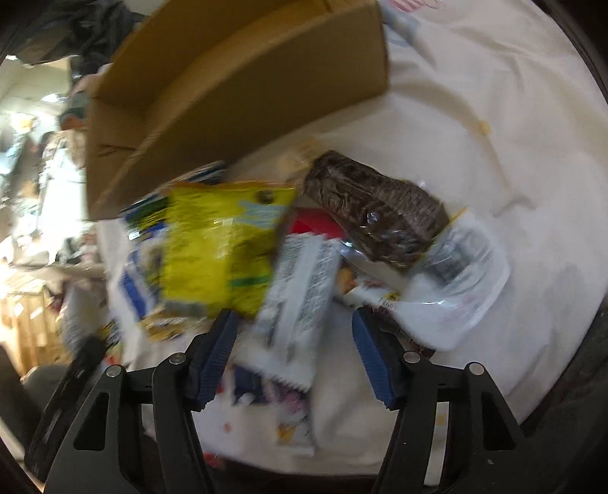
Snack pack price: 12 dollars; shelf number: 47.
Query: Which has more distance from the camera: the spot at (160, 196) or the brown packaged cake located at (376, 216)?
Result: the spot at (160, 196)
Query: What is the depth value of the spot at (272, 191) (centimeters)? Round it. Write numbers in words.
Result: fourteen centimetres
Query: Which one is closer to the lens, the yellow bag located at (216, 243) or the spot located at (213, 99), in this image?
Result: the spot located at (213, 99)
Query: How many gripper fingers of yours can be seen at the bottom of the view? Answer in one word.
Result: Two
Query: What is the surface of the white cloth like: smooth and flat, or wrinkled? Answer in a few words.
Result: Wrinkled, with soft folds
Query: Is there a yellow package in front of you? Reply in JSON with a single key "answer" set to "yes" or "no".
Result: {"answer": "yes"}
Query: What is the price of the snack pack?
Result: The snack pack costs 12 dollars.
